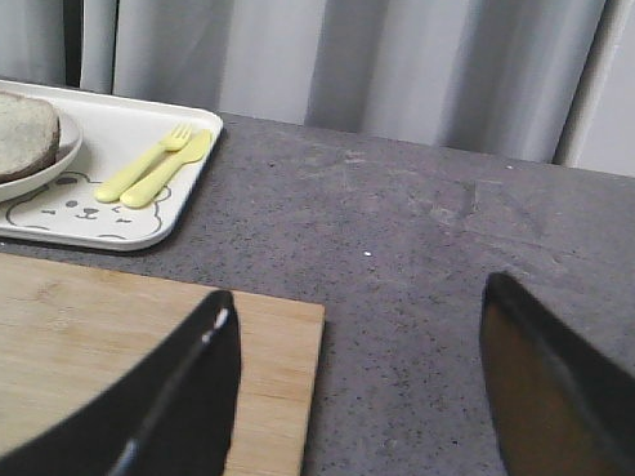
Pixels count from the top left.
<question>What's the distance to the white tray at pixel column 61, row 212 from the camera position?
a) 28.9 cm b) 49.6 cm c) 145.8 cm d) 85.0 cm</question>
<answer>b</answer>
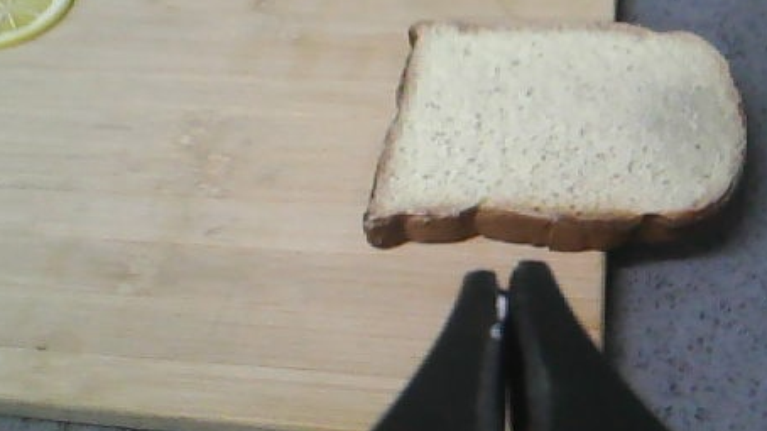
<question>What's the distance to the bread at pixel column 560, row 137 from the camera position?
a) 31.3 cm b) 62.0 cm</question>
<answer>a</answer>
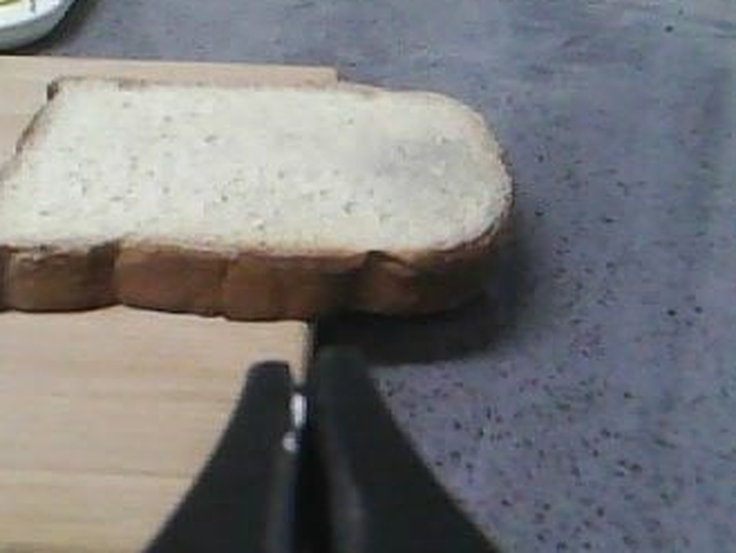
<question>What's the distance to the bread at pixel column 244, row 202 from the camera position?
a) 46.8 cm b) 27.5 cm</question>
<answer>b</answer>
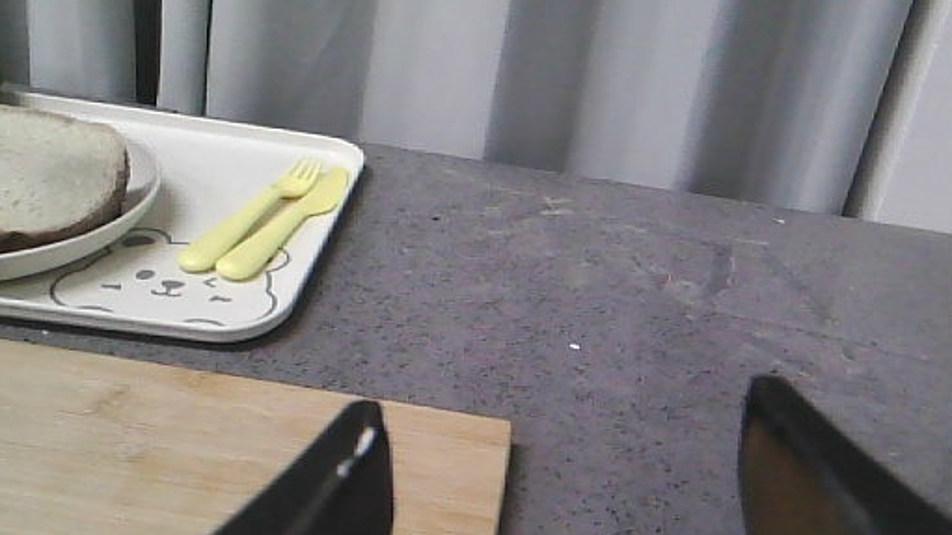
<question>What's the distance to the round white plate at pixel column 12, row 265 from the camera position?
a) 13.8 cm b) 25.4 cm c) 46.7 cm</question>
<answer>c</answer>
